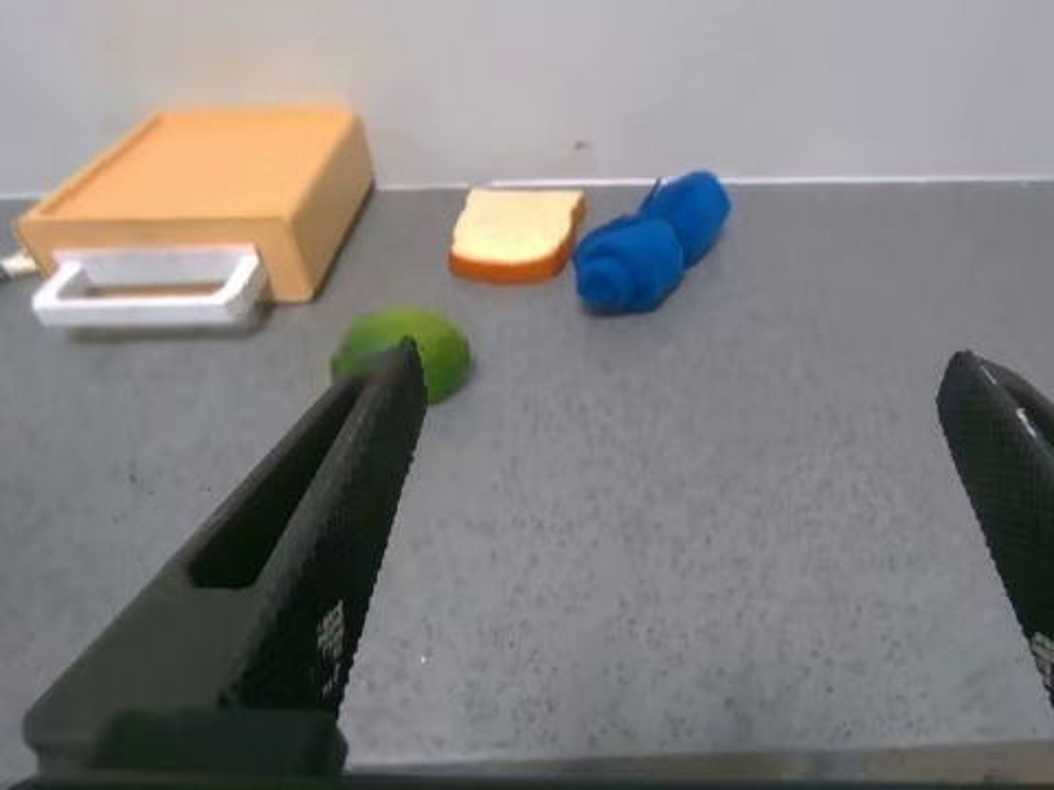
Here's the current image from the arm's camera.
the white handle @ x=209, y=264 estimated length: 15.4 centimeters
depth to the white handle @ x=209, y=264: 53.2 centimeters
